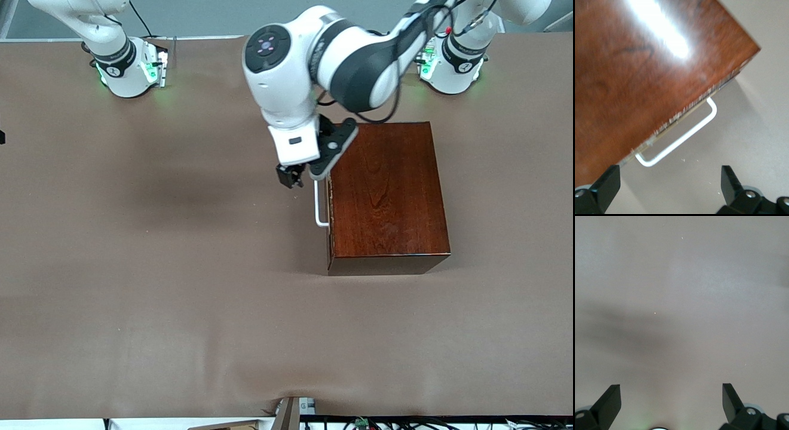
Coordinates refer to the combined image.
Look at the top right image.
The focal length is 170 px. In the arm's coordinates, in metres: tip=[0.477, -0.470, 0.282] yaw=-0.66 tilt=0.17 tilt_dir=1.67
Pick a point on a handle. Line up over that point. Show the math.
Handle: pixel (683, 137)
Where the gripper would land: (690, 136)
Gap right in the picture ≈ -0.001 m
Gap up in the picture ≈ 0.019 m
Picture right, in the arm's axes = (cos(yaw), sin(yaw)) = (cos(-0.66), sin(-0.66)) = (0.790, -0.613)
Picture up, in the arm's axes = (-sin(yaw), cos(yaw)) = (0.613, 0.790)
Move = gap right × picture right + gap up × picture up = -0.001 × (0.790, -0.613) + 0.019 × (0.613, 0.790) = (0.011, 0.016) m
New position = tip + move = (0.477, -0.470) + (0.011, 0.016) = (0.488, -0.454) m
Length of the move = √(0.011² + 0.016²) = 0.019 m
Already lined up (within 0.02 m)? 0.019 < 0.02, so yes
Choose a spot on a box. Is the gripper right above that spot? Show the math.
Box: pixel (626, 75)
Where the gripper would land: (690, 136)
Gap right in the picture ≈ -0.077 m
Gap up in the picture ≈ 0.115 m
Picture right, in the arm's axes = (cos(yaw), sin(yaw)) = (cos(-0.66), sin(-0.66)) = (0.790, -0.613)
Picture up, in the arm's axes = (-sin(yaw), cos(yaw)) = (0.613, 0.790)
Move = gap right × picture right + gap up × picture up = -0.077 × (0.790, -0.613) + 0.115 × (0.613, 0.790) = (0.010, 0.138) m
New position = tip + move = (0.477, -0.470) + (0.010, 0.138) = (0.487, -0.332) m
Length of the move = √(0.010² + 0.138²) = 0.138 m
Lined up (within 0.02 m)? 0.138 ≥ 0.02, so no
